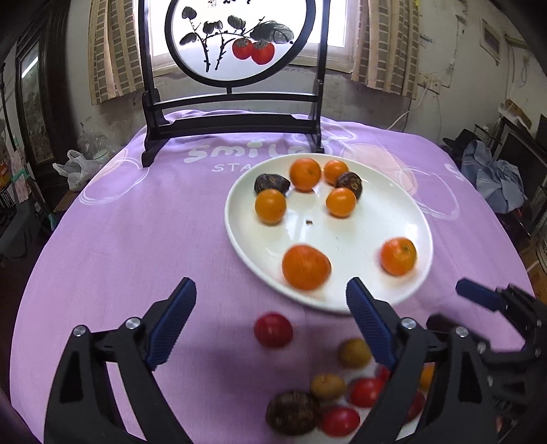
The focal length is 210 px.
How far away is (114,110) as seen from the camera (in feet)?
2.683

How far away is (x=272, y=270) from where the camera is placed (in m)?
0.200

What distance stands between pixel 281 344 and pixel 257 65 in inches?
15.48

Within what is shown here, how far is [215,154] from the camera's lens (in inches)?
14.25

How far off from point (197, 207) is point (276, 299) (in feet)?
0.523

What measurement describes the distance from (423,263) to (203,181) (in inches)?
12.41

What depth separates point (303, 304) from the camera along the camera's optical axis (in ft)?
0.608

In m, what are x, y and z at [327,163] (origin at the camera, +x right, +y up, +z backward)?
(0.085, 0.092, -0.296)

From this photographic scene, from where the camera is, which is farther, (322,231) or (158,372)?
(322,231)

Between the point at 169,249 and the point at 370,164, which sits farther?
the point at 370,164

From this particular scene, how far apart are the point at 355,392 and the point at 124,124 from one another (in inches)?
53.95

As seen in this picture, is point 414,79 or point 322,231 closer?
point 322,231

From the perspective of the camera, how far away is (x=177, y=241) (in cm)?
22.9

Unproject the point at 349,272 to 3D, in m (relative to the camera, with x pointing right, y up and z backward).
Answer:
(0.083, -0.049, -0.205)

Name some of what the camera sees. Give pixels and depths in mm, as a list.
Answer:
- dark wooden stand (232,119): 381 mm
- white plate (357,253): 221 mm
- round table (136,239): 226 mm

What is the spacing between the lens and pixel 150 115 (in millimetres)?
340

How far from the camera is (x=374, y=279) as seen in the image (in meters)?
0.197

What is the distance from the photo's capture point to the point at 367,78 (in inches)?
25.23
